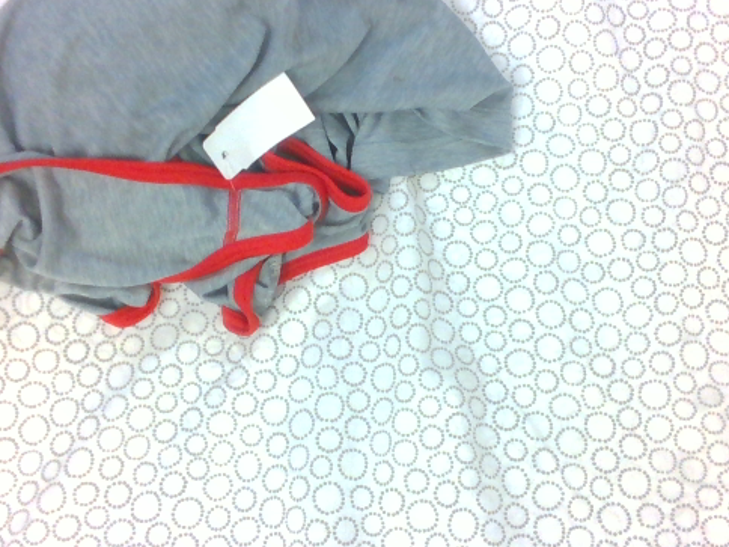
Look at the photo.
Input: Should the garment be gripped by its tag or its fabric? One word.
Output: Fabric
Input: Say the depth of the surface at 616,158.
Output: About 0.438 meters.
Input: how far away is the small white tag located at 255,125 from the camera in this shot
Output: About 0.392 meters.
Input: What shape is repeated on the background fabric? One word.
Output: Circles
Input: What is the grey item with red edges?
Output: It is a crumpled piece of clothing with red trim.
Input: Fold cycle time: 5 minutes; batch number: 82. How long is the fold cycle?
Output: The fold cycle is 5 minutes.
